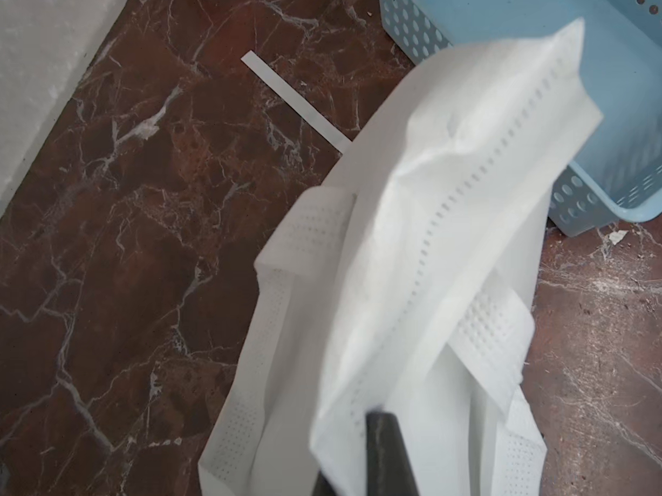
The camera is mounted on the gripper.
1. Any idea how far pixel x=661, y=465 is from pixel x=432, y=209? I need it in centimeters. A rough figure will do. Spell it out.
thirty-two centimetres
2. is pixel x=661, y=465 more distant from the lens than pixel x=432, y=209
yes
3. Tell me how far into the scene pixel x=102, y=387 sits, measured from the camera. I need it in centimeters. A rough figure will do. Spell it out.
thirty-four centimetres
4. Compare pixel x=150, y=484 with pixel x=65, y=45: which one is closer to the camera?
pixel x=150, y=484
